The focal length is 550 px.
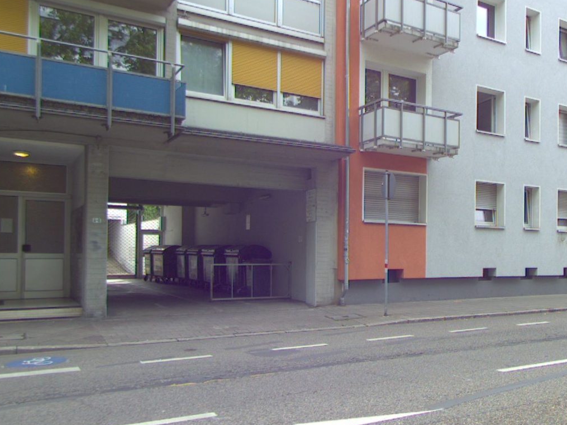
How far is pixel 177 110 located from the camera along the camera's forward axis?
35.8 feet

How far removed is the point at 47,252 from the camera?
13.4 m

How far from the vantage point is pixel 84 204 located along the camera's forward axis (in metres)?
11.4

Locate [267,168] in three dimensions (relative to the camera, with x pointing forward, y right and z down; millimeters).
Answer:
(13856, -355, -1036)

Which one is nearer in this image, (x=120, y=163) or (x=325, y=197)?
(x=120, y=163)

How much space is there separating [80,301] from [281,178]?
543 centimetres

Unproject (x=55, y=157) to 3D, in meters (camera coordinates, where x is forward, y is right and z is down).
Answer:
(13.55, -5.30, -1.22)

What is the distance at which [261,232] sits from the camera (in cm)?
1690

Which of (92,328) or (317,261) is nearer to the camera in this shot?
(92,328)

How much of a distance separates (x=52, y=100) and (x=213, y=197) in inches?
359

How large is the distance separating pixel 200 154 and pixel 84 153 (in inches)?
102

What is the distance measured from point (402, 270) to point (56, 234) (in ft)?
28.4

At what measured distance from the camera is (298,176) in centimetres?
1421

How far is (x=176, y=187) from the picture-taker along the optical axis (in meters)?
17.6

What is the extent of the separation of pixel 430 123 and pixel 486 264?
512 centimetres

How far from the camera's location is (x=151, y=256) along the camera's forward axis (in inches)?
871

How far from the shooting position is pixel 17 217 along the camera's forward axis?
13.2 meters

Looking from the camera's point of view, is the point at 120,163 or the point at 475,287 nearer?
the point at 120,163

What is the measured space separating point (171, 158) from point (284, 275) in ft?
15.3

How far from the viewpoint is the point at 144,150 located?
1250 cm

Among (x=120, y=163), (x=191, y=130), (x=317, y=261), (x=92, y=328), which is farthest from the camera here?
(x=317, y=261)

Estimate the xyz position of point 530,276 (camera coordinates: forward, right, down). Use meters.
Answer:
(17.14, 8.03, 1.98)

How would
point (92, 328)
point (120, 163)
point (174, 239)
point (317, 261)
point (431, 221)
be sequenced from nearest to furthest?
point (92, 328) → point (120, 163) → point (317, 261) → point (431, 221) → point (174, 239)
